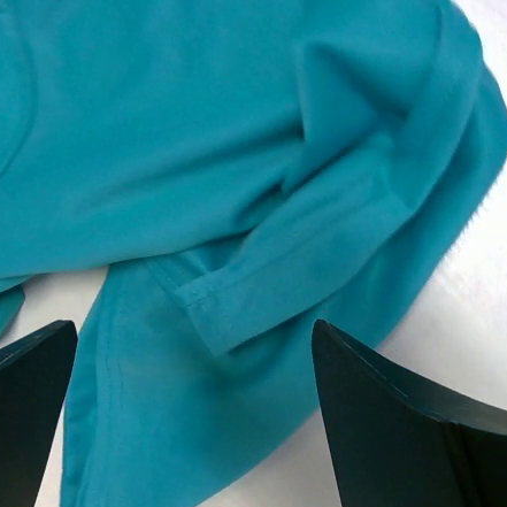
how far is the teal soft fabric t-shirt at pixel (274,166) off the gripper centerline, left or right? Answer in a sentence. To be in line with the teal soft fabric t-shirt, the fingertips should slide 1.3 inches right.
Along the approach direction, how far is the teal soft fabric t-shirt past the fingertips? Answer in a sentence. Moving straight along its axis, the tool tip reaches the level of the teal soft fabric t-shirt after 3.6 inches.
